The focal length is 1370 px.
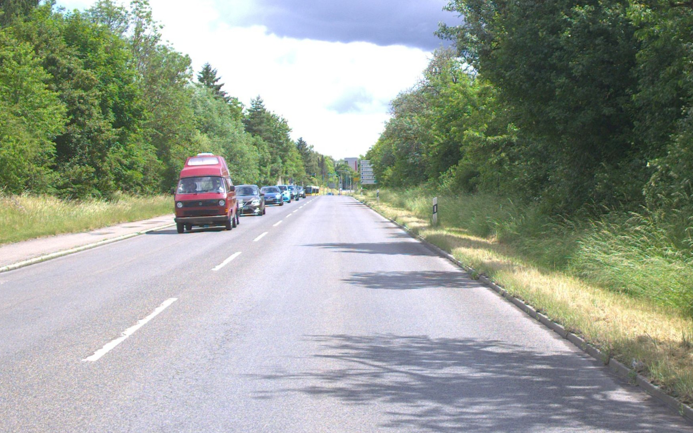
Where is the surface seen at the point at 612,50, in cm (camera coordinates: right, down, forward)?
(554, -344, 2843)

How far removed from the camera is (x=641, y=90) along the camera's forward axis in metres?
27.2

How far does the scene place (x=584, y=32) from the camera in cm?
2856

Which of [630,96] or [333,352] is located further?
[630,96]

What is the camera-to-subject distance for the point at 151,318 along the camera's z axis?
1493cm

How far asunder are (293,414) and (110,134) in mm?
57037

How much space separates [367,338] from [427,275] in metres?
9.06

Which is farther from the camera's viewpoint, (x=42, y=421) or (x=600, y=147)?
(x=600, y=147)

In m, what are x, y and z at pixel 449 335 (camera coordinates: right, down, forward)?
(1.03, 1.19, 13.72)

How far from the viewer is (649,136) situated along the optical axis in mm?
28847

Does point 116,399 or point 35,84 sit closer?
point 116,399

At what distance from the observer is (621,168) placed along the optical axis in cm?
2913

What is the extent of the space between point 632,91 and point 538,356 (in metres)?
17.8

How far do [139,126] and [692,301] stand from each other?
58.3 m

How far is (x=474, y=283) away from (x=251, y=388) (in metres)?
10.7

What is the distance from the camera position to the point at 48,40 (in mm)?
63192

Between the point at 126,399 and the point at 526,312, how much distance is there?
7734 mm

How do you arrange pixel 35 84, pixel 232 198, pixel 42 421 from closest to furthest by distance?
pixel 42 421 < pixel 232 198 < pixel 35 84

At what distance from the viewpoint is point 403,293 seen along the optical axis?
18.7 m

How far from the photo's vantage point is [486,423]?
347 inches

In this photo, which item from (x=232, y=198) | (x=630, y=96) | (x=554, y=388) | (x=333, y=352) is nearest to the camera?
(x=554, y=388)

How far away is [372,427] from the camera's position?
338 inches

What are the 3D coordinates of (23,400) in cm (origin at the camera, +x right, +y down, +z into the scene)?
(-224, 127, 950)
